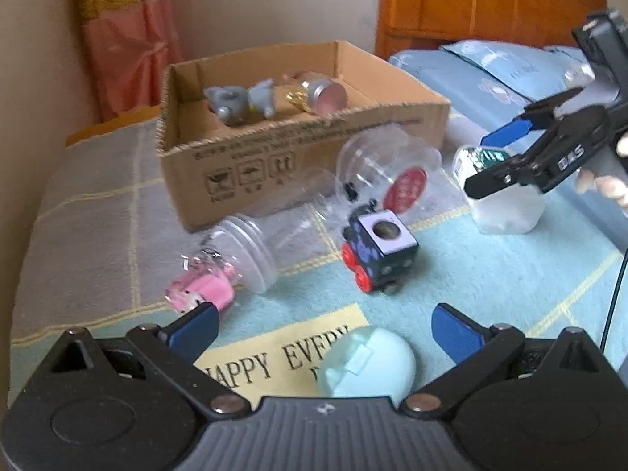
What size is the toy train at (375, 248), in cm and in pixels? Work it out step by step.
True span ≈ 4.9 cm
Edges: (349, 218), (400, 277)
Apparent span = √((400 - 349)² + (277 - 218)²) = 78 px
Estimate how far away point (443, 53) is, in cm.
99.0
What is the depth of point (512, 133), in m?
0.271
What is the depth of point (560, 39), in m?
1.146
